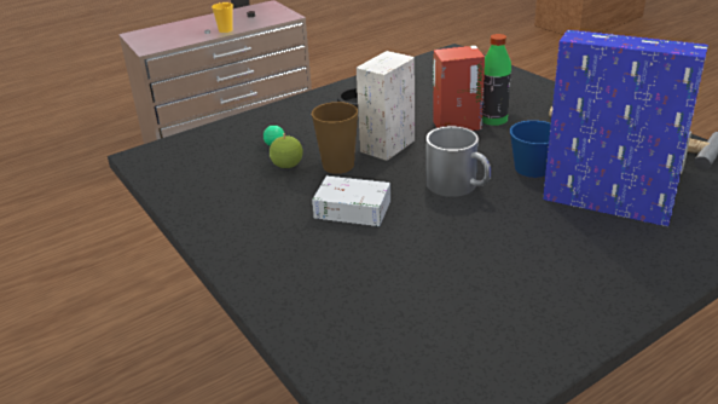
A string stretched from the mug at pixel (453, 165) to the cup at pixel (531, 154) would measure 5.8 in.
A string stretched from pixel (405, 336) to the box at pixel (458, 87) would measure 23.5 in.
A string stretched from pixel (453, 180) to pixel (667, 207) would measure 13.1 in.
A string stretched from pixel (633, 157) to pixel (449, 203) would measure 11.8 in.
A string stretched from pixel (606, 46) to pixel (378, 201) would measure 16.4 in.
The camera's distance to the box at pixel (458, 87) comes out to 53.6 in.
